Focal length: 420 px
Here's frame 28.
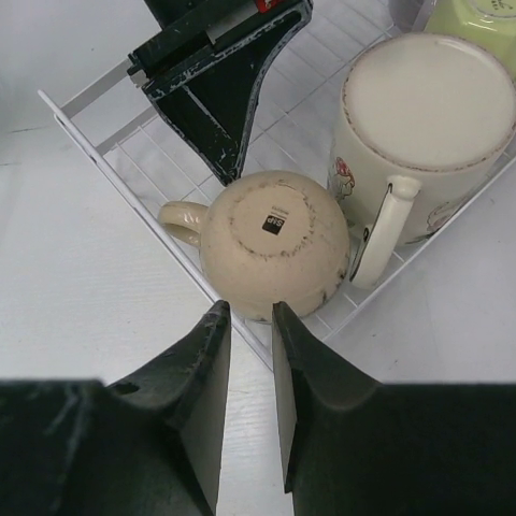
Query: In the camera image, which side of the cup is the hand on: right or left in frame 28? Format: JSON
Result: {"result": "left"}
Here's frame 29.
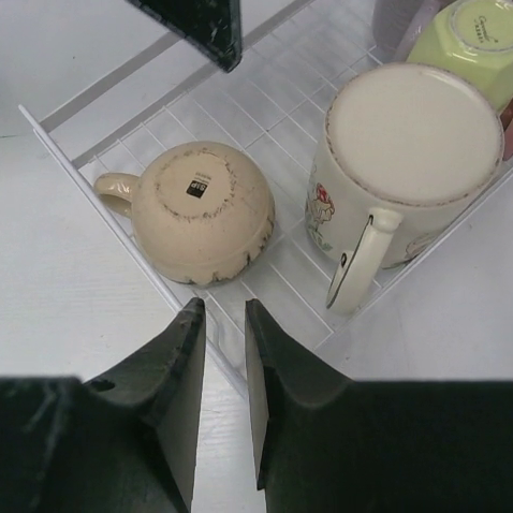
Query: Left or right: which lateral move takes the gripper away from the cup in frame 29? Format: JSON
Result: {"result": "left"}
